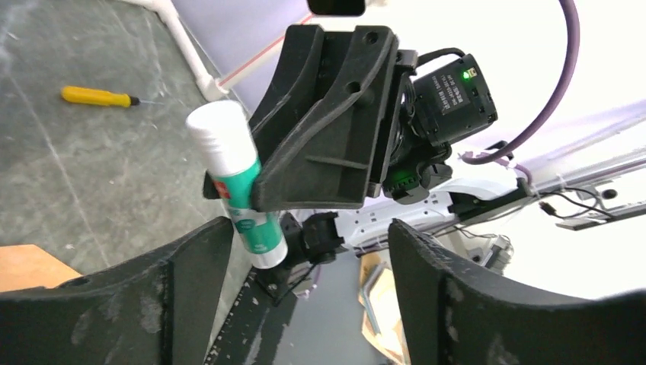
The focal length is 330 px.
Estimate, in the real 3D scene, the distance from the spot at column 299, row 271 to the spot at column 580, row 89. 0.725 m.
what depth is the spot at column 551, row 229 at 1.071 m.
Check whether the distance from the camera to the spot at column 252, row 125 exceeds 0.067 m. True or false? True.
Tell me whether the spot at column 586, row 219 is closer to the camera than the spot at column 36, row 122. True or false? False.
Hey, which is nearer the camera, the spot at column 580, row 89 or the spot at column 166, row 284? The spot at column 166, row 284.
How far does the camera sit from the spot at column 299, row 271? 0.681 m.
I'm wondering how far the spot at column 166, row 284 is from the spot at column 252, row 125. 0.091 m.
